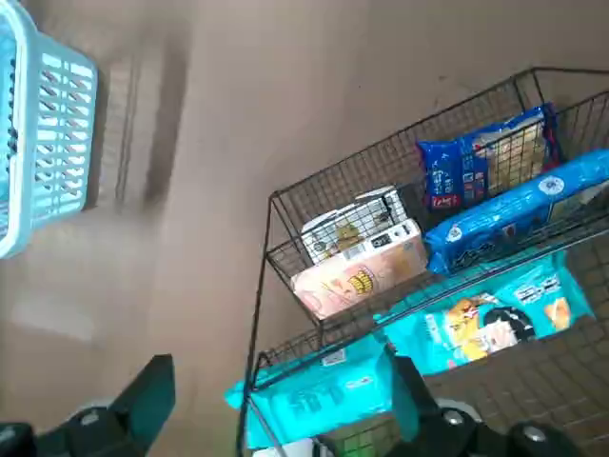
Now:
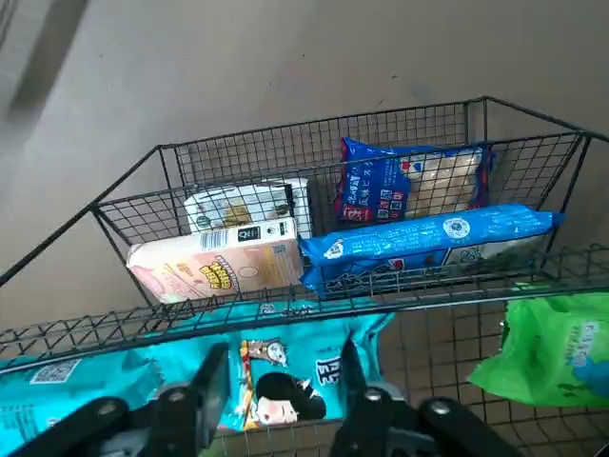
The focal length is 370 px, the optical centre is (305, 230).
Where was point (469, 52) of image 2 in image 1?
[502, 35]
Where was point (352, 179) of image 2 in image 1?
[434, 174]
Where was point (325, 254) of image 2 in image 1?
[448, 239]
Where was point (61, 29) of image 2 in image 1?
[168, 132]
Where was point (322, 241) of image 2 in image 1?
[437, 230]
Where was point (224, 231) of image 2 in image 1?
[360, 245]
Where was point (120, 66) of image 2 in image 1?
[217, 144]
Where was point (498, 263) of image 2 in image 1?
[595, 205]
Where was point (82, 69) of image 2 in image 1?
[189, 156]
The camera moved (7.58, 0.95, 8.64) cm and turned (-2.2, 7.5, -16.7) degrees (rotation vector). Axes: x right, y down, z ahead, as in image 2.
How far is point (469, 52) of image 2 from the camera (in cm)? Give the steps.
In image 1: (502, 35)
Lens distortion: small
Corrected for the turn = (502, 35) rotated by (2.2, -7.5, 16.7) degrees = (493, 86)
Shift in y = 86 - 52 = 34 px
Pixels from centre = 86 - 230 = -144 px
Depth = (focal length * move down - pixels from centre * move ahead) / shift = (370 * 0.95 - (-144) * 8.64) / 34 = (351.5 - (-1244.16)) / 34 = 1595.66 / 34 = 46.9 cm
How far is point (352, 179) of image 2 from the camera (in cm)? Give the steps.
In image 1: (434, 174)
Lens distortion: small
Corrected for the turn = (434, 174) rotated by (2.2, -7.5, 16.7) degrees = (395, 193)
Shift in x = 395 - 352 = 43 px
Pixels from centre = 395 - 305 = 90 px
Depth = (focal length * move right - pixels from centre * move ahead) / shift = (370 * 7.58 - 90 * 8.64) / 43 = (2804.6 - 777.6) / 43 = 2027 / 43 = 47.1 cm
